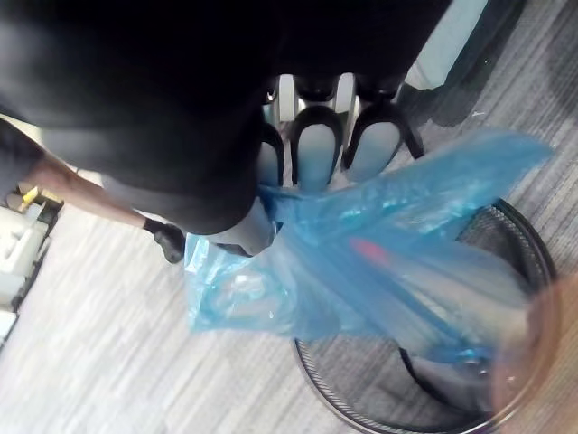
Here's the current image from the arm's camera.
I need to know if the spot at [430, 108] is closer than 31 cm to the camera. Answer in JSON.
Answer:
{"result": false}
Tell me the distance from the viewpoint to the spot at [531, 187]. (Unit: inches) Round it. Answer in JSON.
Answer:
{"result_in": 16}
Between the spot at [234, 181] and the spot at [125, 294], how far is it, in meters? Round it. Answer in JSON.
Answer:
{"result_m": 1.44}
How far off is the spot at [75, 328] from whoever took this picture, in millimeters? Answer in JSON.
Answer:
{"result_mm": 1523}
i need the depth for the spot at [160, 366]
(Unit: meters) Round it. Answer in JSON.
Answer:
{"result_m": 0.81}
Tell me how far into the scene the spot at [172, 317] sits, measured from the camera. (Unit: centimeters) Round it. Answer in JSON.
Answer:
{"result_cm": 89}
